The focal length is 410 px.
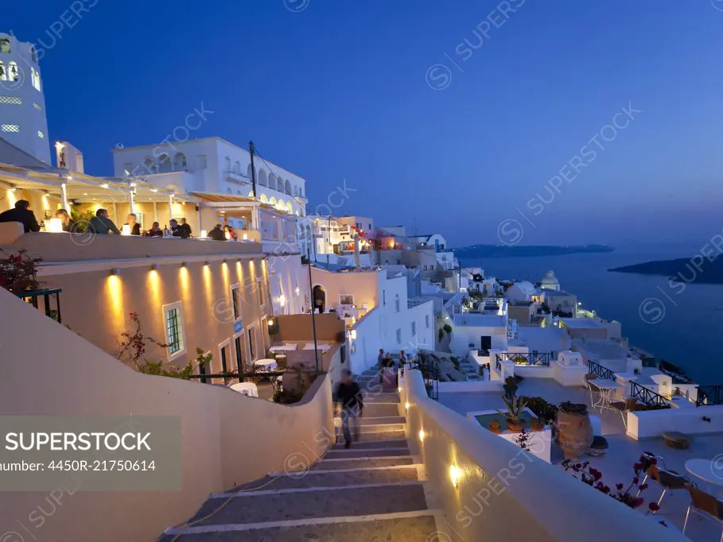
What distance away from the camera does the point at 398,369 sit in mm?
15271

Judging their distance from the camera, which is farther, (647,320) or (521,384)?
(647,320)

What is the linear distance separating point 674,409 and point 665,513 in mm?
3376

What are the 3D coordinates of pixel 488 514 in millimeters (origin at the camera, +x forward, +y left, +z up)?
(2525, -778, -1493)

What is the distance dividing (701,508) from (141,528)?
6081mm

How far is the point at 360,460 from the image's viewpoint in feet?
21.5

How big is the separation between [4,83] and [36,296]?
108 feet

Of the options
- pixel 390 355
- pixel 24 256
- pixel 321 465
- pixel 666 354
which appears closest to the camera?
pixel 24 256

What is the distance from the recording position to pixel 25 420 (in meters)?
2.43

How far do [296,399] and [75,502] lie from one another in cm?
651

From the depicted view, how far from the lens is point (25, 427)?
96.5 inches

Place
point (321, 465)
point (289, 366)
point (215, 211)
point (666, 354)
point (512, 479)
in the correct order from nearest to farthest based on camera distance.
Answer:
point (512, 479) → point (321, 465) → point (289, 366) → point (215, 211) → point (666, 354)

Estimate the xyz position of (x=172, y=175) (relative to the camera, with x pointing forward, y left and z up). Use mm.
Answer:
(25622, 11906, 6014)

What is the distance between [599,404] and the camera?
32.8 feet

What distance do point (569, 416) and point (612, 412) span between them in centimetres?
323

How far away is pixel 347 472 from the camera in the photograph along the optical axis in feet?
18.4

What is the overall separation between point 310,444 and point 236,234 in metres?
9.39

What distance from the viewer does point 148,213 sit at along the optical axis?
15.2 metres

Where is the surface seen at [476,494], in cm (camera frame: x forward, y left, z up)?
(276, -77, -150)

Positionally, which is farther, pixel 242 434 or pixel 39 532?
pixel 242 434

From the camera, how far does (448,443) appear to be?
3766 mm

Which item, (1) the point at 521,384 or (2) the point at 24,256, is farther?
(1) the point at 521,384

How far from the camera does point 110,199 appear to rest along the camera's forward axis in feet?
42.7
